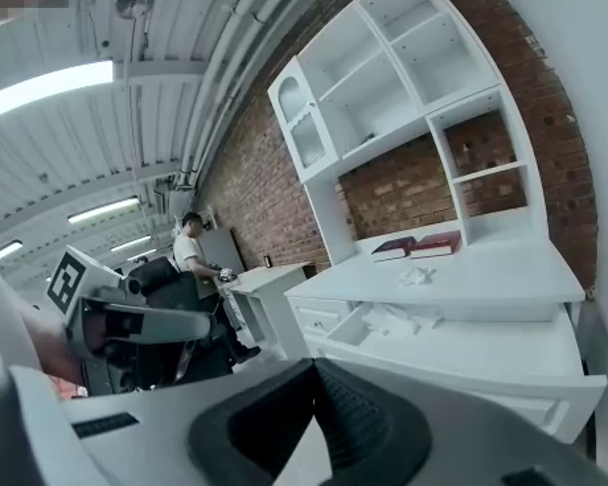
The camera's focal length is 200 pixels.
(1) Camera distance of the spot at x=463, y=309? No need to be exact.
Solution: about 0.4 m
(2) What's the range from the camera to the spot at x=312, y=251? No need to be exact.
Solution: about 1.7 m
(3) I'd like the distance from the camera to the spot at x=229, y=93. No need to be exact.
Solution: about 1.7 m
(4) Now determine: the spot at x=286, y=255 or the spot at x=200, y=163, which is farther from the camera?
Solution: the spot at x=200, y=163
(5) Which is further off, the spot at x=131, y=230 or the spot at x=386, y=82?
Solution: the spot at x=131, y=230
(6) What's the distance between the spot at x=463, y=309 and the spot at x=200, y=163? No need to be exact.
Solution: about 3.3 m
